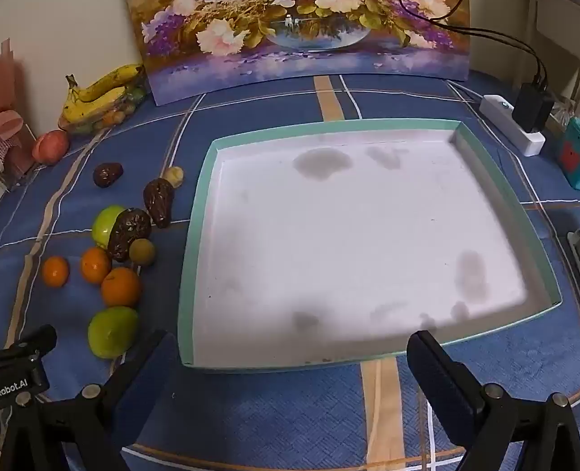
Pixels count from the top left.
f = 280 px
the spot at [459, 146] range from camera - 27 cm.
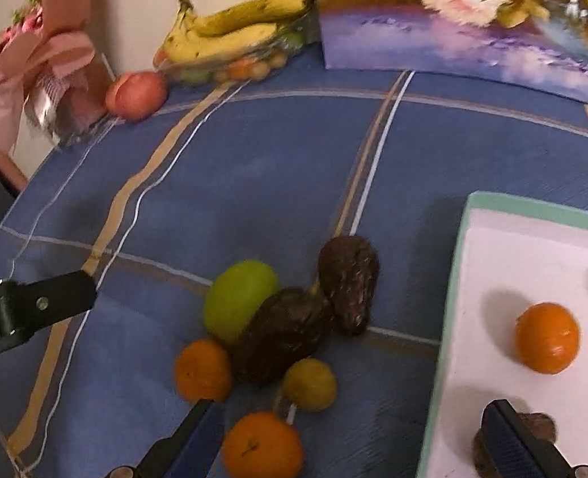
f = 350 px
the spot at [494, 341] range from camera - 15 cm.
